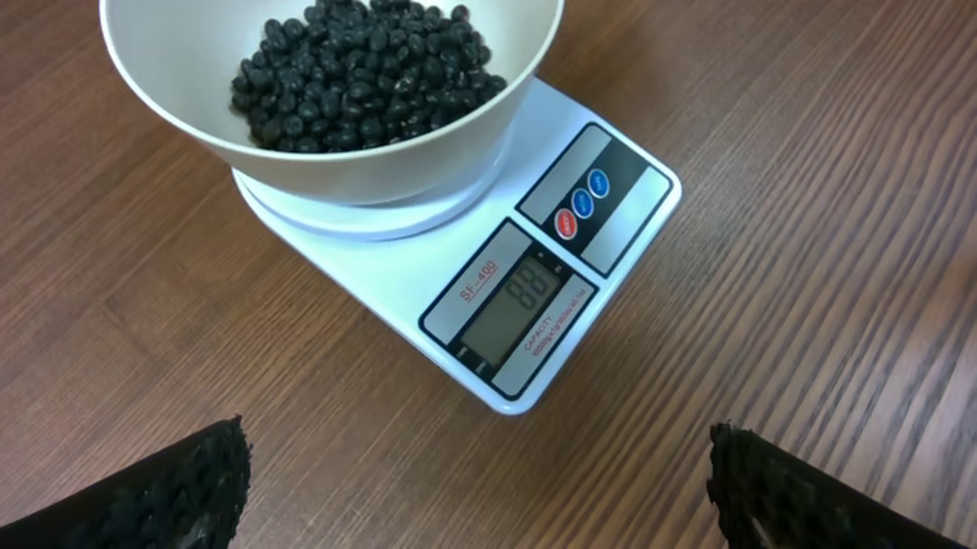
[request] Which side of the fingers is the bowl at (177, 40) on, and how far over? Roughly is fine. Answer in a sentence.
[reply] The lateral shift required before the jaws line up with the bowl is 13 cm left.
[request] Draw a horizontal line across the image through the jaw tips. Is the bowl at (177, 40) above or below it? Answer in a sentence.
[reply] In the image, the bowl at (177, 40) is above the jaw tips.
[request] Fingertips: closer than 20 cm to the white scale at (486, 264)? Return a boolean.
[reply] True
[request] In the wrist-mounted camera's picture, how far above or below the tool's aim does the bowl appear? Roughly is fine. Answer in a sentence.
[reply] In the tool frame, the bowl's up/down displacement from the approach line is 7 cm up.
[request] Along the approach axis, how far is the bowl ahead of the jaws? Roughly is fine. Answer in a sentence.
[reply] Along where the gripper points, the separation between its tips and the bowl is 16 cm.
